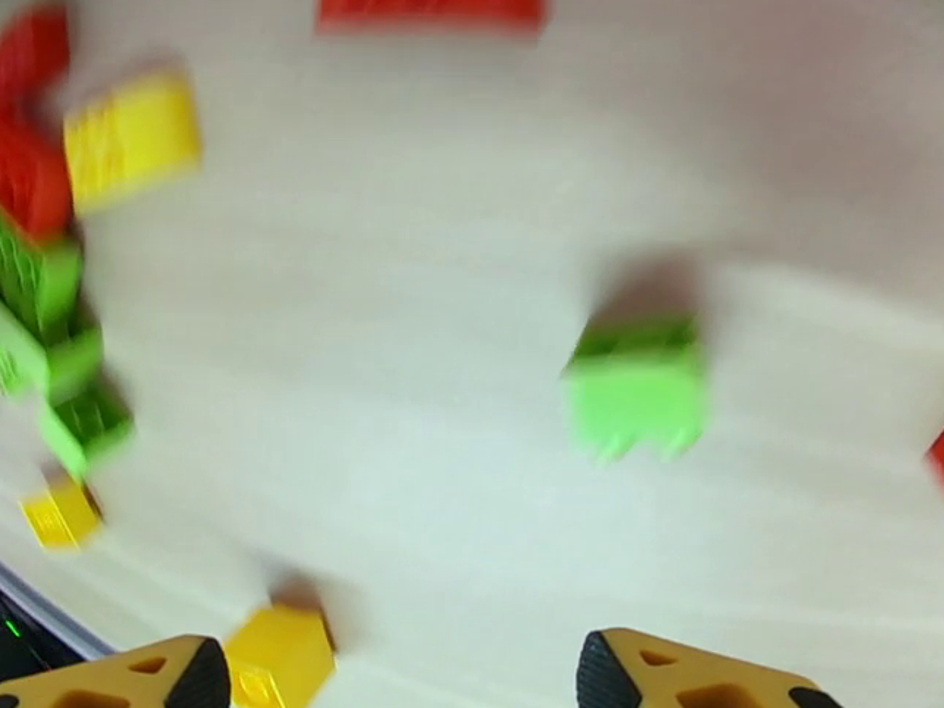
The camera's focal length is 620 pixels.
Does the yellow block @ (62,517) need to be pushed right or left to be horizontally centred in the photo?

right

If the yellow lego @ (282,654) were picked up and set down at the yellow block @ (62,517), which way would it have moved across the image: left or right?

left

Picture the gripper moving 20 cm forward the way it points: would its fingertips end up past the yellow lego @ (282,654)? Return a boolean.

true

Which vertical direction in the image is the yellow lego @ (282,654) from the yellow block @ (62,517)? Answer up or down.

down

Would a 8 cm advance of the gripper push its fingertips past the spot where they're even with the yellow block @ (62,517)? Return a boolean.

false

